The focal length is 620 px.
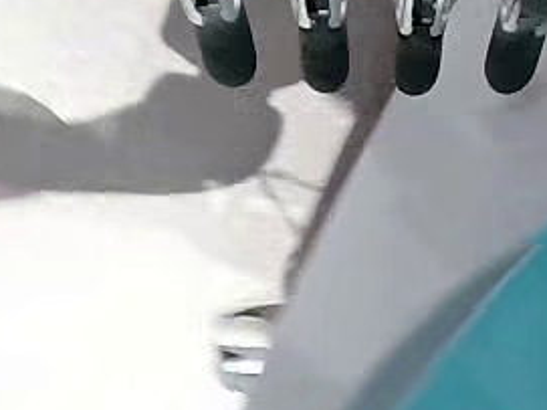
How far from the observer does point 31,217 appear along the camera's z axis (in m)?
0.725

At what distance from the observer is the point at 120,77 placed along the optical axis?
0.693 m

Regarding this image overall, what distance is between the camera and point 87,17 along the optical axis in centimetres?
66.4

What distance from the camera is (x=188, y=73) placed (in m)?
0.707

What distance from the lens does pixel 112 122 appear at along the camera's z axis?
27.88 inches

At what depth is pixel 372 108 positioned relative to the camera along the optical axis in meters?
0.771

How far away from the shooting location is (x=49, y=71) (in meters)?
0.673

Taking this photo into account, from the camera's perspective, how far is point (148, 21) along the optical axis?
67.7 cm
